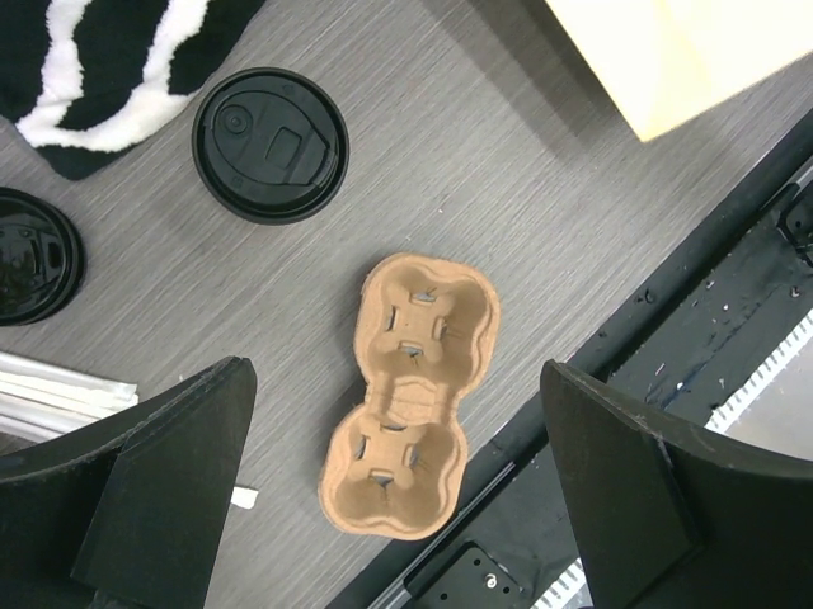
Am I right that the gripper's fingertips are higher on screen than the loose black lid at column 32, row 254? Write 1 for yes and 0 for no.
0.
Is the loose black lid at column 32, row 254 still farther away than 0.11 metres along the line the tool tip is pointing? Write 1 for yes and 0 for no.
1
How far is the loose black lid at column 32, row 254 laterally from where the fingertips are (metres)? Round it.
My estimate is 0.25 metres to the left.
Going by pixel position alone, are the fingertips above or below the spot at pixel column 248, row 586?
In the image, the fingertips are above the spot at pixel column 248, row 586.
